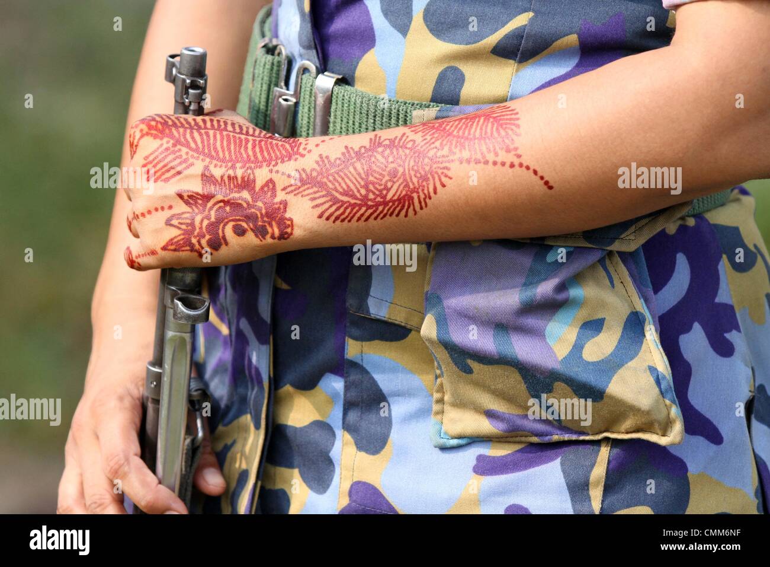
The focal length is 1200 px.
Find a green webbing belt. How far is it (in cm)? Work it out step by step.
Location: (346, 105)
Edges: (246, 75), (719, 206)
Size in the image = sqrt((719 - 246)^2 + (206 - 75)^2) = 491 px
Physical size: about 29.8 cm
Distance from the camera = focal length * physical size / size in the image = 1200 * 29.8 / 491 = 72.8 cm
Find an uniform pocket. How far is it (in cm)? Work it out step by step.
Location: (545, 346)
Edges: (425, 308), (672, 387)
Size in the image = sqrt((672 - 425)^2 + (387 - 308)^2) = 259 px
Physical size: about 14.6 cm
Distance from the camera = focal length * physical size / size in the image = 1200 * 14.6 / 259 = 67.6 cm
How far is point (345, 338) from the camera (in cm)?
72.9
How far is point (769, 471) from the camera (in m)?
0.729
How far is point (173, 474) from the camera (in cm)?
78.2
